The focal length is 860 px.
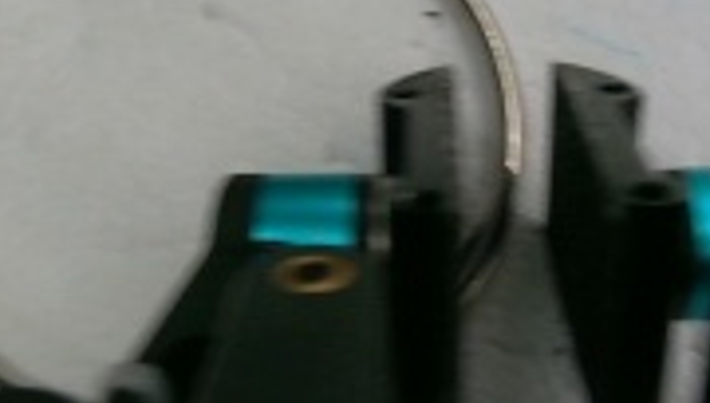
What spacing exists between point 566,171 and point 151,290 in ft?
0.17

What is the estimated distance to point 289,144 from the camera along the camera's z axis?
0.378 feet

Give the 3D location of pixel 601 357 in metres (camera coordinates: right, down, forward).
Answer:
(0.024, 0.015, 0.082)

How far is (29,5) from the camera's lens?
0.13 metres

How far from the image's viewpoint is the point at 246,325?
65 mm

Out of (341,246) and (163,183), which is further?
(163,183)

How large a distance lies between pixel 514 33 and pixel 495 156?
2.2 cm

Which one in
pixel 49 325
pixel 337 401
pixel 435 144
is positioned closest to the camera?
pixel 337 401

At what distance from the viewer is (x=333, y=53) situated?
0.12m

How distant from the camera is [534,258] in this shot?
4.18 inches

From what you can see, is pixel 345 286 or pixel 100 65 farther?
pixel 100 65

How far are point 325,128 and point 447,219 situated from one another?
0.04 m

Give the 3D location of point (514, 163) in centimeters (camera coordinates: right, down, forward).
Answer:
(2.1, -0.5, 10.9)

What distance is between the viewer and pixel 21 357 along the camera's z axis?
105 mm

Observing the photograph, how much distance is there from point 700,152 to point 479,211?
0.03 metres

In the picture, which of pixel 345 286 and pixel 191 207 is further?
pixel 191 207

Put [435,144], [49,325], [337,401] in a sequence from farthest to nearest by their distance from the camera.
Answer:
[49,325] > [435,144] > [337,401]

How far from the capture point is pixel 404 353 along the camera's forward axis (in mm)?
79

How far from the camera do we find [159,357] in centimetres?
7.1

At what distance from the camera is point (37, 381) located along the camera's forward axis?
10.3 centimetres

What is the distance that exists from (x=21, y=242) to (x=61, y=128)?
0.02 meters

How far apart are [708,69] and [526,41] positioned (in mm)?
26

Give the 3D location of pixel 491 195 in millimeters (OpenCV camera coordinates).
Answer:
(18, -1, 108)
